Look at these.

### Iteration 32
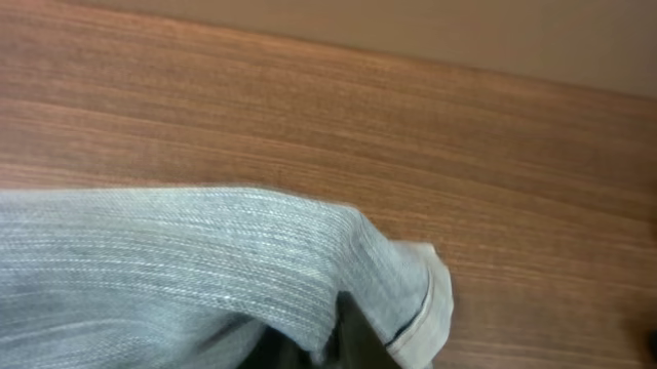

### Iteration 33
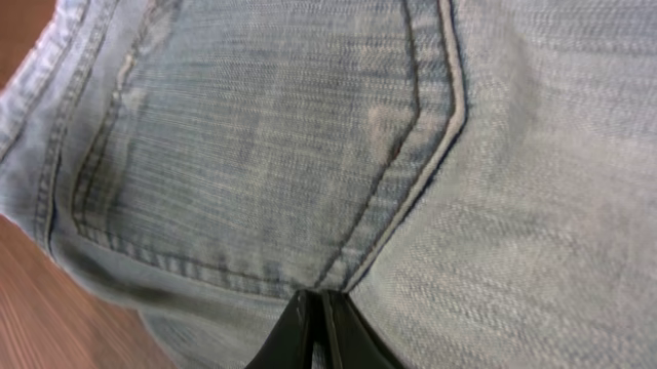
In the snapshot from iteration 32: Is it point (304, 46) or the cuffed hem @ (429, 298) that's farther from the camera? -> Point (304, 46) is the more distant one.
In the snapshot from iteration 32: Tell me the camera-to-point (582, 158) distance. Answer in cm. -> The depth is 26.0 centimetres.
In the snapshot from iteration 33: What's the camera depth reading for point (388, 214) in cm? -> Close to 8.9 centimetres.
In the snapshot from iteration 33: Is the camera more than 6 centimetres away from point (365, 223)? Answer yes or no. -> Yes.
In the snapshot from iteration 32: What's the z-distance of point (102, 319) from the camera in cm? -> Depth: 15.7 centimetres.
